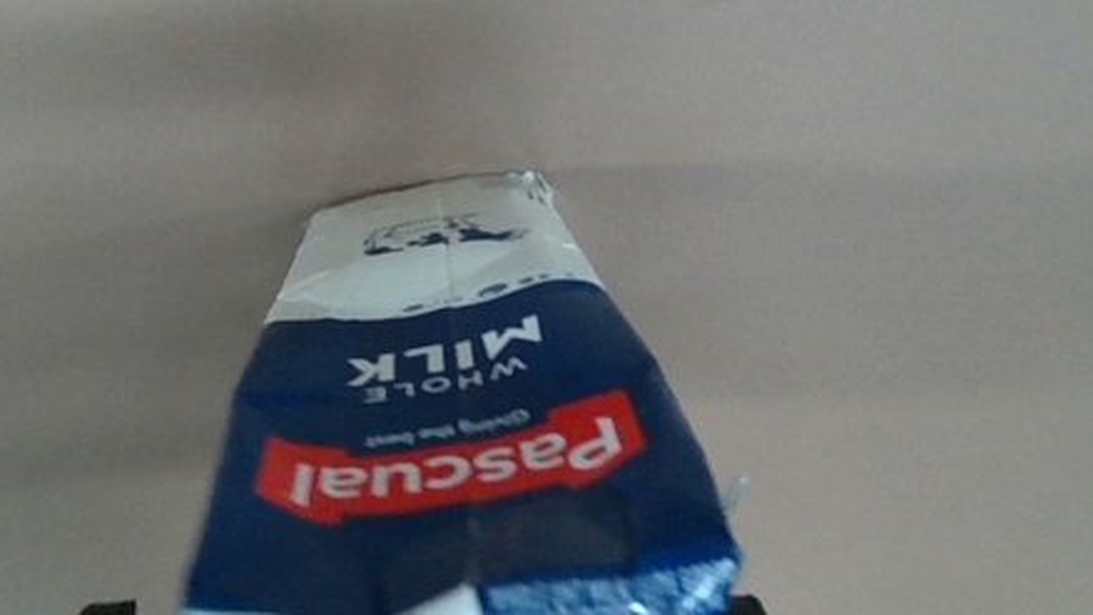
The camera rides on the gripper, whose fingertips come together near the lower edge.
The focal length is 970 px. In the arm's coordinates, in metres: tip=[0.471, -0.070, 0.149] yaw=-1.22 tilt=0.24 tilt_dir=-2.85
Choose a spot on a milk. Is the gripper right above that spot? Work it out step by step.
Milk: at (446, 459)
Where the gripper would land: (425, 613)
Offset right in the picture ~ 0.005 m
Offset up in the picture ~ 0.034 m
Picture right, in the arm's axes = (cos(yaw), sin(yaw)) = (cos(-1.22), sin(-1.22)) = (0.344, -0.939)
Picture up, in the arm's axes = (-sin(yaw), cos(yaw)) = (0.939, 0.344)
Move = offset right * picture right + offset up * picture up = 0.005 * (0.344, -0.939) + 0.034 * (0.939, 0.344) = (0.034, 0.007) m
New position = tip + move = (0.471, -0.070) + (0.034, 0.007) = (0.505, -0.063) m
Length of the move = sqrt(0.034**2 + 0.007**2) = 0.035 m
Lined up (within 0.02 m)? 0.035 >= 0.02, so no
